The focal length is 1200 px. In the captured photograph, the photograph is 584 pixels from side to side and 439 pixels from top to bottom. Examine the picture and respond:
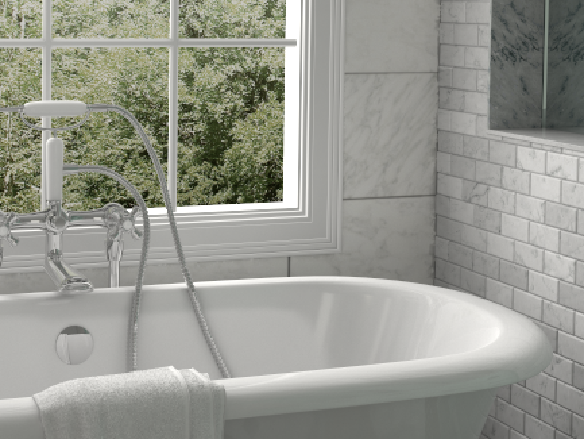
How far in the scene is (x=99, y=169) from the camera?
3.22 meters

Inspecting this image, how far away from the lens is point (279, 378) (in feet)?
8.30

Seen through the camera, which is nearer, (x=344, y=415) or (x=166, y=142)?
(x=344, y=415)

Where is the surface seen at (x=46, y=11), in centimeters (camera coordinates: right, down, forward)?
(-68, -58, 326)

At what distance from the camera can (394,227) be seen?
382cm

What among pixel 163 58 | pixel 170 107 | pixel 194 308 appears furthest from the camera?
pixel 163 58

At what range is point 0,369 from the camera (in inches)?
120

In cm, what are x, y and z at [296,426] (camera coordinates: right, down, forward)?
(0, 42, 257)

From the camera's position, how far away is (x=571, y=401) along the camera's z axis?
3.34m

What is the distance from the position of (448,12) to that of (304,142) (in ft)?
1.99

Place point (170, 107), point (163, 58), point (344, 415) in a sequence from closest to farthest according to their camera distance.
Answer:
point (344, 415) → point (170, 107) → point (163, 58)

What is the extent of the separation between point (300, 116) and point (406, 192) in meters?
0.44

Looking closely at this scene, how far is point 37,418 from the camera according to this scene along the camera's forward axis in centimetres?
228

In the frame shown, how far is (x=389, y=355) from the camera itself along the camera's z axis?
3.35 m

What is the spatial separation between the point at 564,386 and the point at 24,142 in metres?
5.75

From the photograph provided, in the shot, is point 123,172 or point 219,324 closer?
point 219,324

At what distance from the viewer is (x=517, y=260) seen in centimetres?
350

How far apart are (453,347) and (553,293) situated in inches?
13.8

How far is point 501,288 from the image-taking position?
11.8 ft

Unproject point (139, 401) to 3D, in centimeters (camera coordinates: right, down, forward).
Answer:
(-29, 34, 232)

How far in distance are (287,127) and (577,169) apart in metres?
0.90

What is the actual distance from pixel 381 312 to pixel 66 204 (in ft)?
18.2
